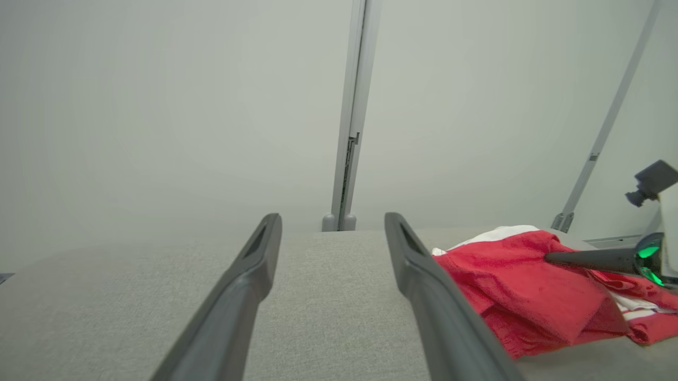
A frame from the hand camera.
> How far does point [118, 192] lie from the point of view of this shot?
64.9cm
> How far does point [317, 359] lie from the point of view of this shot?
24.5cm
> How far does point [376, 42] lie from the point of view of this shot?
66.2cm
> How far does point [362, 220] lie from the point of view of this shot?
86.7cm
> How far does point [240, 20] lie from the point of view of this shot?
56.7cm
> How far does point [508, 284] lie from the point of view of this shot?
26.4cm
